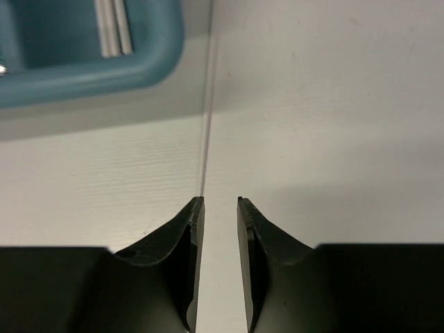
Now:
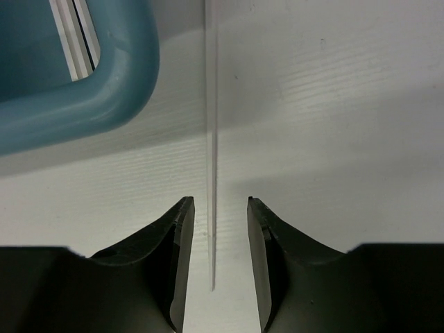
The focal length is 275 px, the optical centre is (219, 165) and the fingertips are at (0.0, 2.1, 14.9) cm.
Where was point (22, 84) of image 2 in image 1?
[69, 57]
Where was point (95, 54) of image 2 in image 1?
[124, 45]
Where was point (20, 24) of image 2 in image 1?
[73, 18]
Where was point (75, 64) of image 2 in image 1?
[108, 51]
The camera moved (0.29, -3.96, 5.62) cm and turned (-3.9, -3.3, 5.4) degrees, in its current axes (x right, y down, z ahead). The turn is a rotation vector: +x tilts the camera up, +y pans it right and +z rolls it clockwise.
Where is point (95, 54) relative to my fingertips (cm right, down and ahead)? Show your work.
Same point in image 1: (124, 45)
Lens distortion: small
Corrected for the turn = (124, 45) rotated by (3.9, 3.3, -5.4) degrees = (127, 34)
Shift in x = 127 - 95 = 32 px
Pixels from centre = 127 - 219 = -92 px
Depth = (focal length * move right - pixels from centre * move ahead) / shift = (275 * 0.29 - (-92) * 5.62) / 32 = (79.75 - (-517.04)) / 32 = 596.79 / 32 = 18.6 cm
Right of the camera ~ -8.6 cm
Down from the camera ~ -7.7 cm
From the fingertips = (right, down, depth) - fingertips = (-8.6, -7.7, 18.6) - (0.0, 2.1, 14.9) = (-8.6, -9.8, 3.7) cm
Between the fingers? no
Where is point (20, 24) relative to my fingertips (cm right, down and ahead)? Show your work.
Same point in image 1: (73, 18)
Lens distortion: small
Corrected for the turn = (73, 18) rotated by (3.9, 3.3, -5.4) degrees = (74, 12)
Shift in x = 74 - 20 = 54 px
Pixels from centre = 74 - 219 = -145 px
Depth = (focal length * move right - pixels from centre * move ahead) / shift = (275 * 0.29 - (-145) * 5.62) / 54 = (79.75 - (-814.9)) / 54 = 894.65 / 54 = 16.6 cm
Right of the camera ~ -12.2 cm
Down from the camera ~ -8.6 cm
From the fingertips = (right, down, depth) - fingertips = (-12.2, -8.6, 16.6) - (0.0, 2.1, 14.9) = (-12.2, -10.7, 1.7) cm
Between the fingers? no
